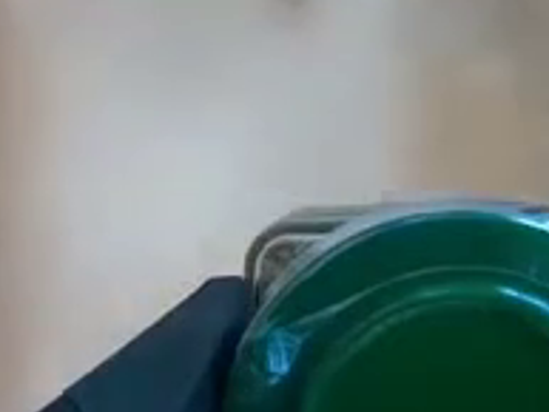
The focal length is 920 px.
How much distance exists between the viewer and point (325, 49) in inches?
10.01

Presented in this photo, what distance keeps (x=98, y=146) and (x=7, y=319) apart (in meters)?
0.051

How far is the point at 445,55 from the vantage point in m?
0.255

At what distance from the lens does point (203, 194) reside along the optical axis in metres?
0.251

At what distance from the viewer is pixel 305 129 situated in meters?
0.253

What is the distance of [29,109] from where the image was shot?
251 millimetres

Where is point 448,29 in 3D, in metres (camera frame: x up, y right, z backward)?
(0.050, 0.049, -0.255)

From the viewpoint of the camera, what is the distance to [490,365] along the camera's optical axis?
0.261ft

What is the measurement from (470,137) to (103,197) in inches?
4.00

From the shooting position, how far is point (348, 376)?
0.080m

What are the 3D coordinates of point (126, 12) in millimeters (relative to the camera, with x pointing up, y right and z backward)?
(53, -40, -253)

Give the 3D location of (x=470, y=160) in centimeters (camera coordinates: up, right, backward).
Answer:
(1.3, 5.5, -25.4)

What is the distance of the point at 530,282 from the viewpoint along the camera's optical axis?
7.9cm

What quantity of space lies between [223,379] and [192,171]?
0.556 ft

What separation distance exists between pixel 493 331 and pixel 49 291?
0.613 ft

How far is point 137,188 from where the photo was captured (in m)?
0.251

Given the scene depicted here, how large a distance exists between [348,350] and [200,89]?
0.591 feet

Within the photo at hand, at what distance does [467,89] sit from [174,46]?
8.2 centimetres
